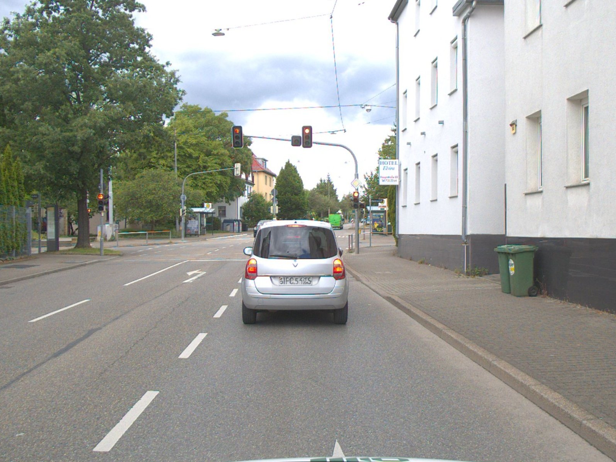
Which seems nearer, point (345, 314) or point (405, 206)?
point (345, 314)

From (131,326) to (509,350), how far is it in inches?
215

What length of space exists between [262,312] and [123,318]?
2338mm

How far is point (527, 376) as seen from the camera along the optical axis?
5856 mm

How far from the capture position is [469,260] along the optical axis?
1663 centimetres

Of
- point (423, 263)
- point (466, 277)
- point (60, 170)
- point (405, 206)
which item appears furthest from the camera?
point (60, 170)

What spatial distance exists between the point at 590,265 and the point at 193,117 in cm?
7358

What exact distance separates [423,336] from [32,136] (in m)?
27.8

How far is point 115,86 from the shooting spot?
3236cm

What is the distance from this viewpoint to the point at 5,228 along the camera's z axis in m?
24.8

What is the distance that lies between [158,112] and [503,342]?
98.3 ft

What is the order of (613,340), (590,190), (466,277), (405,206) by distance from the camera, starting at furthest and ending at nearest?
(405,206) > (466,277) > (590,190) > (613,340)

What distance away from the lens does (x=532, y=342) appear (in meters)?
7.47

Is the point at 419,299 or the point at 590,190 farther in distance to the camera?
the point at 419,299

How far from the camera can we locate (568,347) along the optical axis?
7.05 meters

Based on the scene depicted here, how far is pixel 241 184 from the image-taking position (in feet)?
259

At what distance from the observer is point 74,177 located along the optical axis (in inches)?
1350

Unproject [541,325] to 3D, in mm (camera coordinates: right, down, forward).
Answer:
(3200, 1238, 8449)

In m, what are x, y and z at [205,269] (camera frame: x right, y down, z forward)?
(-3.49, 1.24, 21.22)

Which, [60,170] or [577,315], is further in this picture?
[60,170]

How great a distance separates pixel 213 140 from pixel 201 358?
71201 millimetres

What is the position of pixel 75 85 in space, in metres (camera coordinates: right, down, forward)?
(-12.56, -7.48, 33.91)

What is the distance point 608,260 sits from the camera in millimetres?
9474
